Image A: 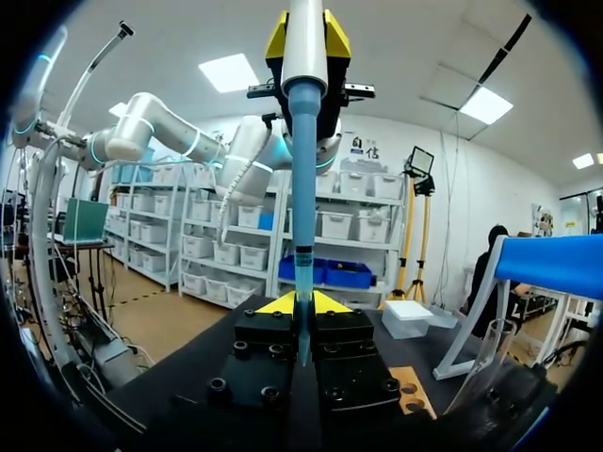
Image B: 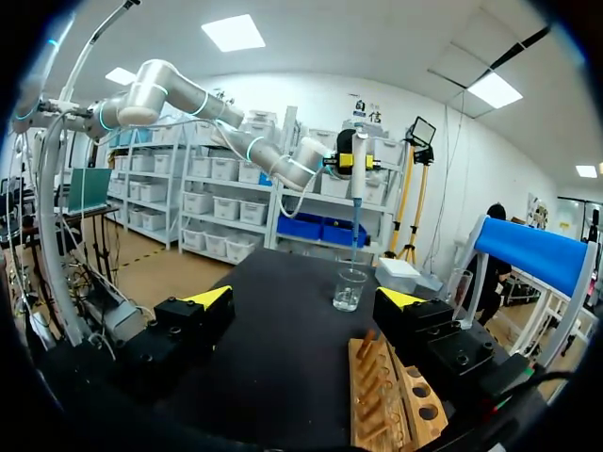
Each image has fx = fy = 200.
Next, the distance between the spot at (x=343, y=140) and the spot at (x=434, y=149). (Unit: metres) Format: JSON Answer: {"result_m": 2.43}
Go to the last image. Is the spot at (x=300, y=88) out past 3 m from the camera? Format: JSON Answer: {"result": false}
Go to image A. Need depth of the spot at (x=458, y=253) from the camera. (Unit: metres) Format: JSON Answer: {"result_m": 2.04}
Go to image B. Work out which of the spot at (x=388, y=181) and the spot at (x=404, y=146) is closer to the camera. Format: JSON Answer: {"result": "spot at (x=404, y=146)"}
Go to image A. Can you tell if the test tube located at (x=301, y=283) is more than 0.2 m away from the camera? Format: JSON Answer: {"result": false}
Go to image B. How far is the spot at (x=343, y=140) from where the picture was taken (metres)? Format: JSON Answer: {"result_m": 0.44}
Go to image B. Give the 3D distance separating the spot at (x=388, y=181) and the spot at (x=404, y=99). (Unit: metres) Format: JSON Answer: {"result_m": 1.26}
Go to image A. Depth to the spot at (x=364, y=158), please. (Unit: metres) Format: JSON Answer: {"result_m": 2.31}
